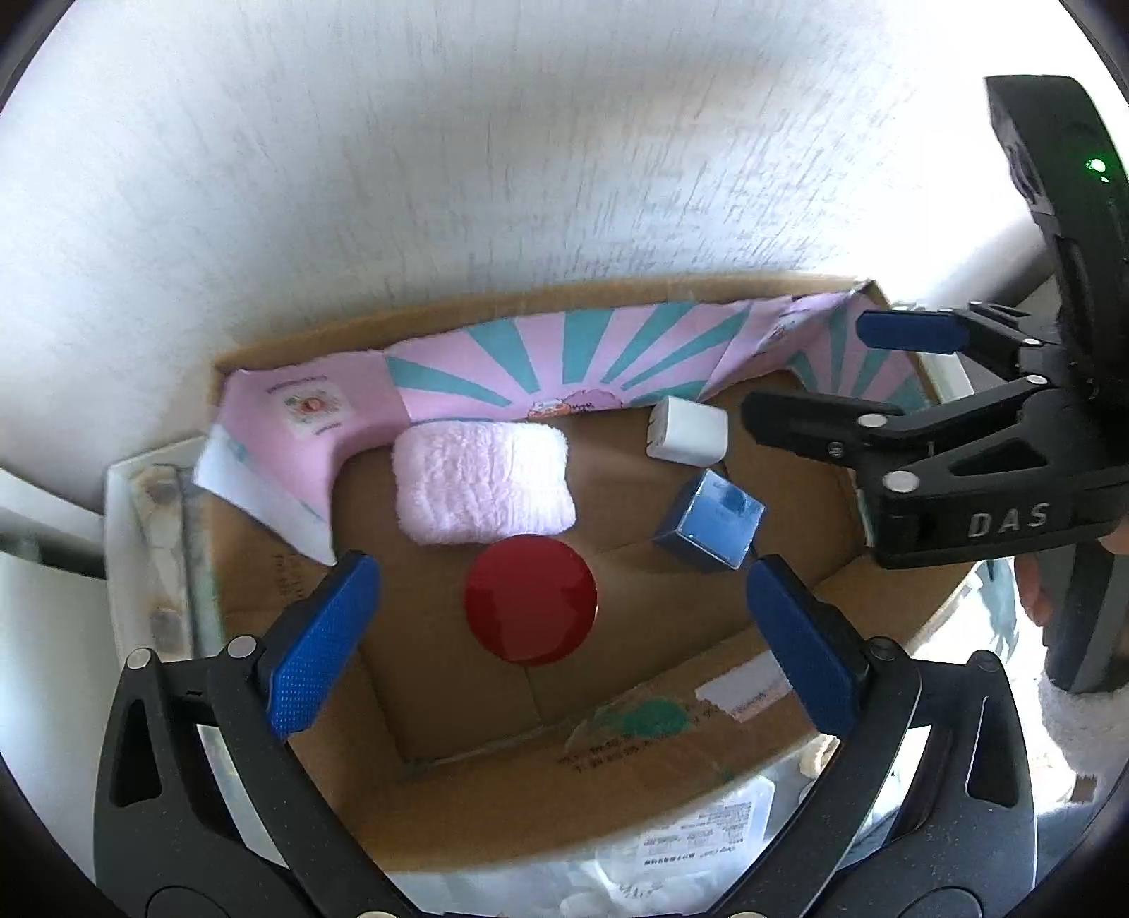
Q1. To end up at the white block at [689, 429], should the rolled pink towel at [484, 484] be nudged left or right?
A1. right

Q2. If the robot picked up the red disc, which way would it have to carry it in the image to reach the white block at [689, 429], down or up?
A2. up

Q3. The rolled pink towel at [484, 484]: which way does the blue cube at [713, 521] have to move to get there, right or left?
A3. left

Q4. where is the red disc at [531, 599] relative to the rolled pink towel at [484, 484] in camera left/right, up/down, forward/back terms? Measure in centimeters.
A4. right: 1.9cm; down: 3.8cm; back: 1.9cm

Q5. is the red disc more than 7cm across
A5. no

